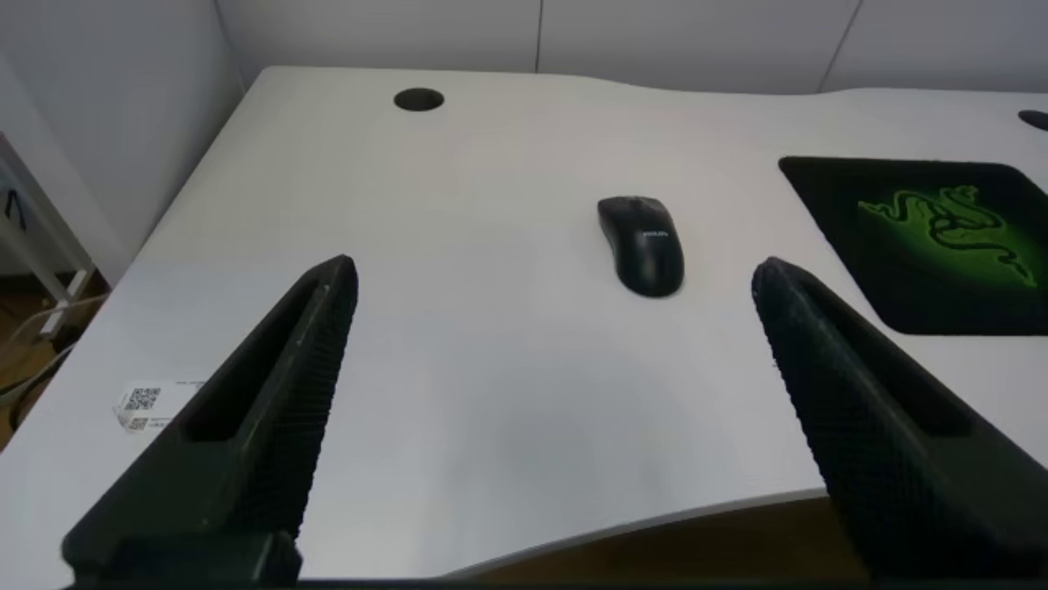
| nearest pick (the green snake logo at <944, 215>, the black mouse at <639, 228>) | the black mouse |
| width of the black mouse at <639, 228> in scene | 2 in |
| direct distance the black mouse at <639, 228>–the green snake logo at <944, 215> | 13 in |
